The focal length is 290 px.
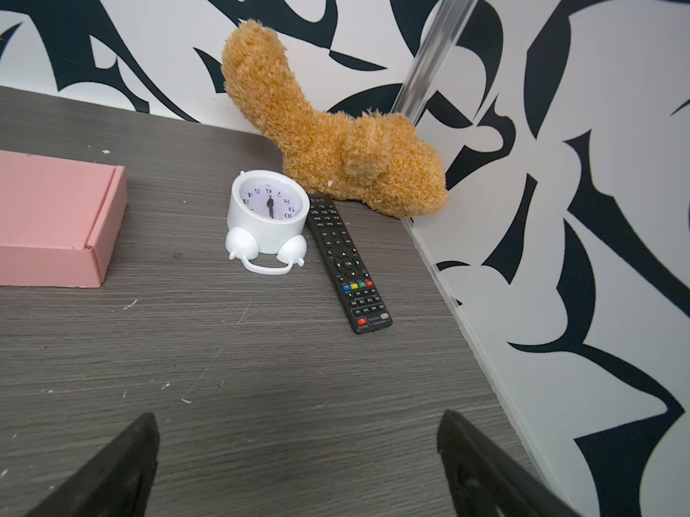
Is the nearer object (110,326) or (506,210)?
(110,326)

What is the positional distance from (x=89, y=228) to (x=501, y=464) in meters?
0.278

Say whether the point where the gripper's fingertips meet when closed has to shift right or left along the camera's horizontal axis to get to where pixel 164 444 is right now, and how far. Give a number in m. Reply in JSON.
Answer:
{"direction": "left", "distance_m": 0.038}

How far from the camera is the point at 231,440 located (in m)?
0.191

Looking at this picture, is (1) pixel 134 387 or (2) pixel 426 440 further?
(2) pixel 426 440

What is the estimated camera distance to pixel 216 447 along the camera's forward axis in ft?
0.606

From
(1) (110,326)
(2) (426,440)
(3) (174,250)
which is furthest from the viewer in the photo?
(3) (174,250)

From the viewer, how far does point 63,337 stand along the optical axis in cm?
18.6

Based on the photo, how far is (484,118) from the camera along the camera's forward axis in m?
0.435

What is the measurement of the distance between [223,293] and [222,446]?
0.395ft

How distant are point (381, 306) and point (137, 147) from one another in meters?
0.374

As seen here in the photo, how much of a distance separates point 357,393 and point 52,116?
1.653 ft

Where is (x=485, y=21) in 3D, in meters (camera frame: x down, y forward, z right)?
(-0.310, 0.440, 0.192)

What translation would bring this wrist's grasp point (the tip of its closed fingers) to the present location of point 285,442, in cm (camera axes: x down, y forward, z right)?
(7.3, 11.1, -3.1)

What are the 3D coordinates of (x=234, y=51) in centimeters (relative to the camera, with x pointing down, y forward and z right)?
(-19.1, 27.5, -11.0)

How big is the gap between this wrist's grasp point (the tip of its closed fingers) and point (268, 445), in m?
0.134

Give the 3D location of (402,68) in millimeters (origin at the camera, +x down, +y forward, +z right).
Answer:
(-312, 532, 96)

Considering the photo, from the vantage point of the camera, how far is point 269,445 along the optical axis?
199mm

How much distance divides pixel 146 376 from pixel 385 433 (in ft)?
0.621

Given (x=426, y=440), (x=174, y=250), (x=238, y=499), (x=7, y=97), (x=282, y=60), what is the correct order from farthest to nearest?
(x=7, y=97) > (x=282, y=60) > (x=174, y=250) > (x=426, y=440) > (x=238, y=499)

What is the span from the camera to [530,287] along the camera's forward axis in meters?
0.368

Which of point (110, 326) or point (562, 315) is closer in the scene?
point (110, 326)

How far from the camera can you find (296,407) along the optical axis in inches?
8.76

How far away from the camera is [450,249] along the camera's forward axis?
45.1 cm

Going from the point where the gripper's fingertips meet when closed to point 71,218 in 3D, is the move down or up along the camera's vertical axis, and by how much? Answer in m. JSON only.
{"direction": "up", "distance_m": 0.081}

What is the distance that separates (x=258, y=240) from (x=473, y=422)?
0.857ft

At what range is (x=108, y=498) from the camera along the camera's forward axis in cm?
5.2
